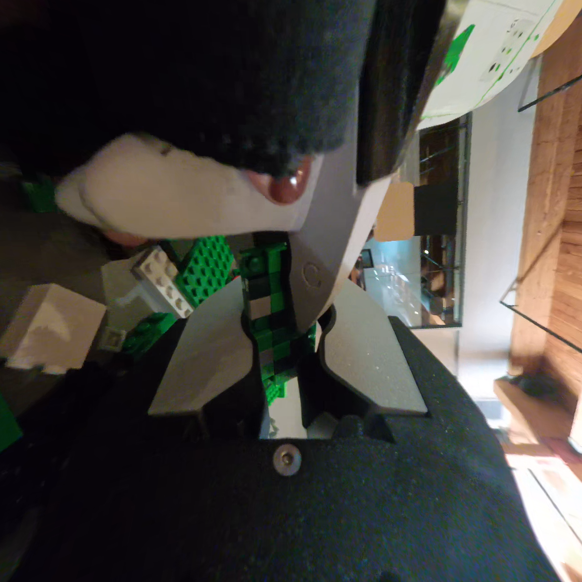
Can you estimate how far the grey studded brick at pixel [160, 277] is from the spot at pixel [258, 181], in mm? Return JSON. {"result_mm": 82}
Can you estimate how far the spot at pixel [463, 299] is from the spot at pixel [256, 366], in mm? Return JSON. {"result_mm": 4478}
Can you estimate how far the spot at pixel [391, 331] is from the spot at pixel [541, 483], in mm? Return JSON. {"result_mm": 5460}
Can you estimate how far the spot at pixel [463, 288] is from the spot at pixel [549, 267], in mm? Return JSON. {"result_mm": 987}
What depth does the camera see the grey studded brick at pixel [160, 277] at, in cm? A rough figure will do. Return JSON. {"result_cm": 11}
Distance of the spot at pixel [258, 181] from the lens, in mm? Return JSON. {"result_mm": 43}
